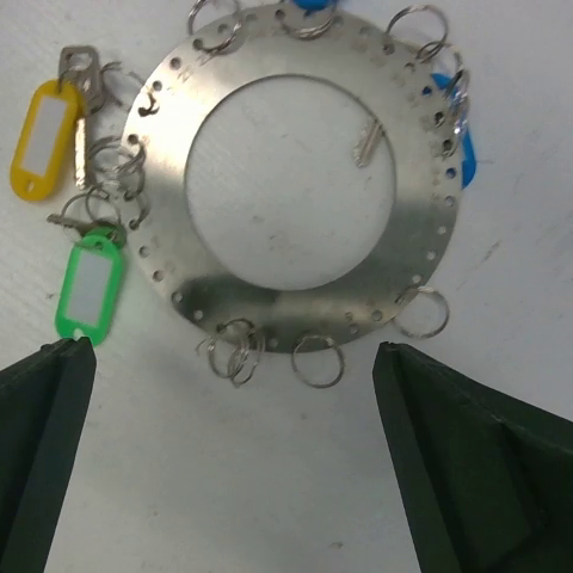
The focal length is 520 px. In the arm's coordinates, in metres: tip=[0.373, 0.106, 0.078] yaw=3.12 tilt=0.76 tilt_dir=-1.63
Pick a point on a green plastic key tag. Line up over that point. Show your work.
Green plastic key tag: pixel (92, 281)
Where the gripper would land: (228, 310)
Offset right in the picture ≈ -0.055 m
Offset up in the picture ≈ 0.013 m
Picture right, in the arm's axes = (cos(yaw), sin(yaw)) = (cos(3.12), sin(3.12)) = (-1.000, 0.022)
Picture up, in the arm's axes = (-sin(yaw), cos(yaw)) = (-0.022, -1.000)
Move = offset right × picture right + offset up × picture up = -0.055 × (-1.000, 0.022) + 0.013 × (-0.022, -1.000) = (0.055, -0.014) m
Target = tip + move = (0.373, 0.106) + (0.055, -0.014) = (0.428, 0.092) m
Distance to move = √(0.055² + (-0.014)²) = 0.057 m
Already lined up (within 0.02 m)? 0.057 ≥ 0.02, so no
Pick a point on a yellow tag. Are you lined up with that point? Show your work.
Yellow tag: pixel (54, 110)
Where the gripper would land: (228, 310)
Offset right in the picture ≈ -0.068 m
Offset up in the picture ≈ 0.080 m
Picture right, in the arm's axes = (cos(yaw), sin(yaw)) = (cos(3.12), sin(3.12)) = (-1.000, 0.022)
Picture up, in the arm's axes = (-sin(yaw), cos(yaw)) = (-0.022, -1.000)
Move = offset right × picture right + offset up × picture up = -0.068 × (-1.000, 0.022) + 0.080 × (-0.022, -1.000) = (0.066, -0.081) m
Target = tip + move = (0.373, 0.106) + (0.066, -0.081) = (0.439, 0.025) m
Distance to move = √(0.066² + (-0.081)²) = 0.104 m
Lined up (within 0.02 m)? 0.104 ≥ 0.02, so no
